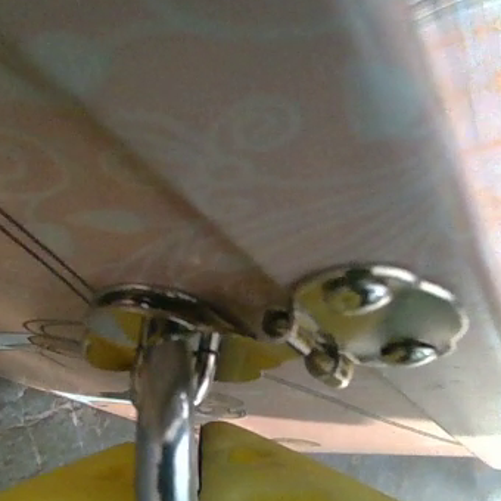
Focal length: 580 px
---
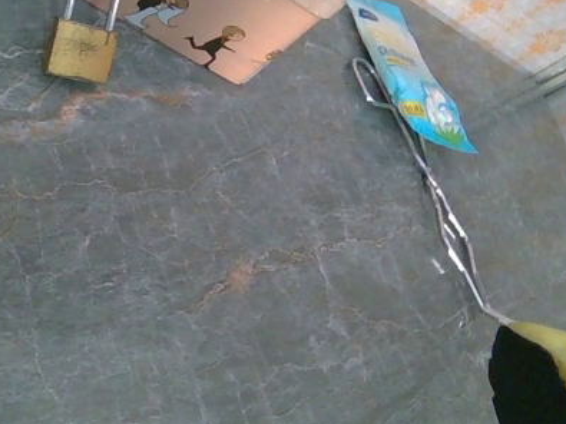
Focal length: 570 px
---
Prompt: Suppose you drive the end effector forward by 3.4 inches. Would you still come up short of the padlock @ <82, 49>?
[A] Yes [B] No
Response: [A] Yes

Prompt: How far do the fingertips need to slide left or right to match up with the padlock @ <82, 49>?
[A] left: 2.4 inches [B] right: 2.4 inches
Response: [A] left: 2.4 inches

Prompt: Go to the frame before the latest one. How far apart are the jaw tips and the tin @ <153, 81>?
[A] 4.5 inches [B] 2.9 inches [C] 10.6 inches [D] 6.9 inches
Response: [B] 2.9 inches

